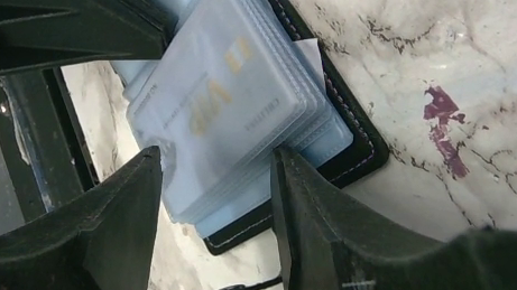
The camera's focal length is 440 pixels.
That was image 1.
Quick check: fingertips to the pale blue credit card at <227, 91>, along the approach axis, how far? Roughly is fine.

18 millimeters

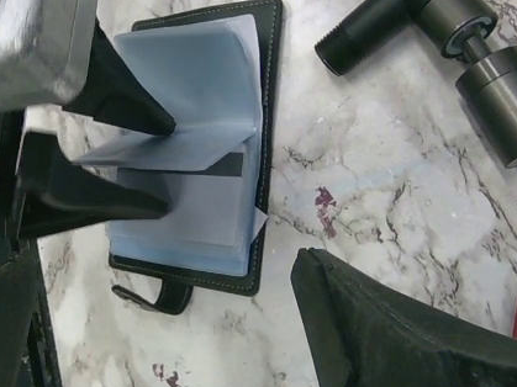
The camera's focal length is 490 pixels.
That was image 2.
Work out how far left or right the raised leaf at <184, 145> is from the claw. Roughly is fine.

5 millimeters to the right

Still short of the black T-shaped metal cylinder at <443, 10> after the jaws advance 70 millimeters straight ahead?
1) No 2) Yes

2

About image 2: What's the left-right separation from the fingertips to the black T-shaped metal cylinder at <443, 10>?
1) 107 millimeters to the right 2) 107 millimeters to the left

1

